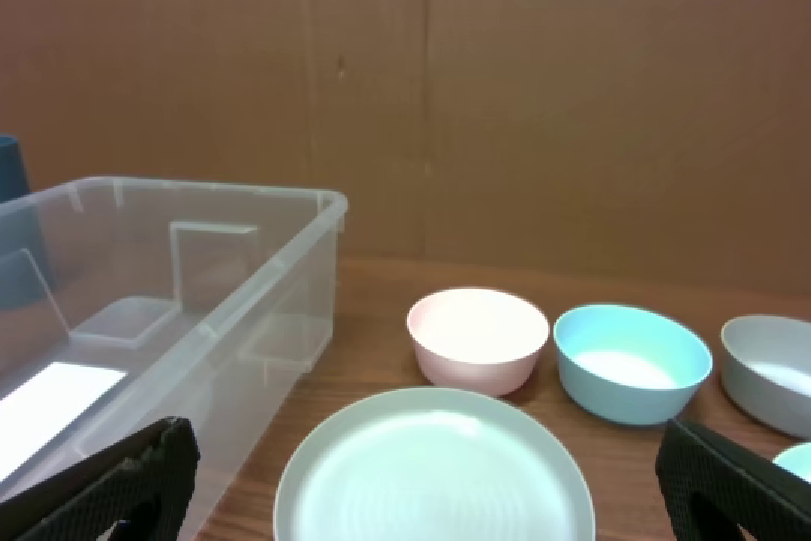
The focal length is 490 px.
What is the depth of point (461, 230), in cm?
62.4
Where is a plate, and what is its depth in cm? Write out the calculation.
Location: (430, 465)
Opposite edges: (289, 464), (575, 464)
Apparent size = 575 - 289 = 286 px
Physical size: about 18.6 cm
Depth = focal length * physical size / apparent size = 490 * 18.6 / 286 = 31.9 cm
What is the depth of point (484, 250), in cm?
63.0
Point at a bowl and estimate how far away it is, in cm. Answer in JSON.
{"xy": [633, 359], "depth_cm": 43.4}
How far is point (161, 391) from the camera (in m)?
0.204
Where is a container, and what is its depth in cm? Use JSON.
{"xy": [209, 278], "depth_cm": 48.7}
